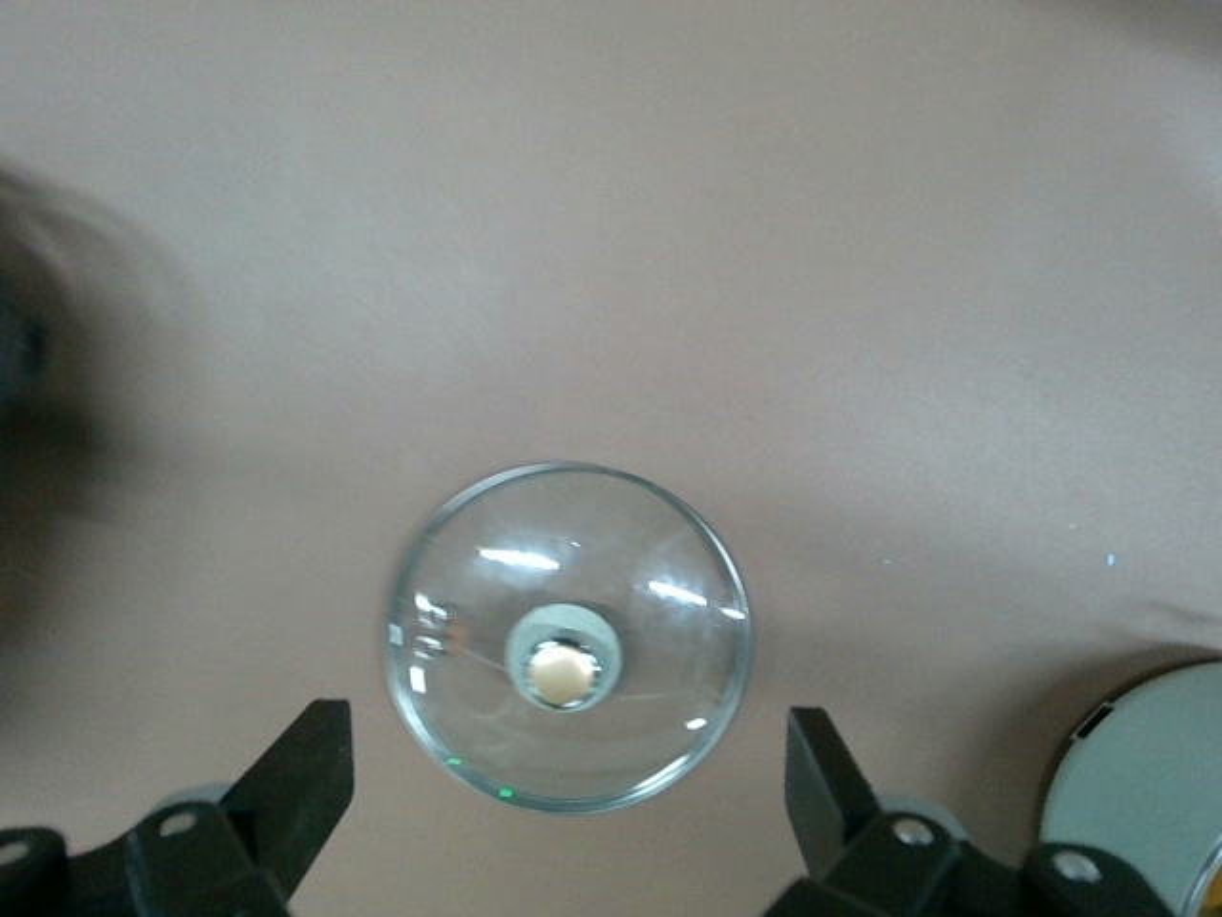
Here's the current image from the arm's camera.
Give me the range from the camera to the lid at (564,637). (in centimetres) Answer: It's about 45.5 cm away.
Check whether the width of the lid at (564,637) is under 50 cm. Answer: yep
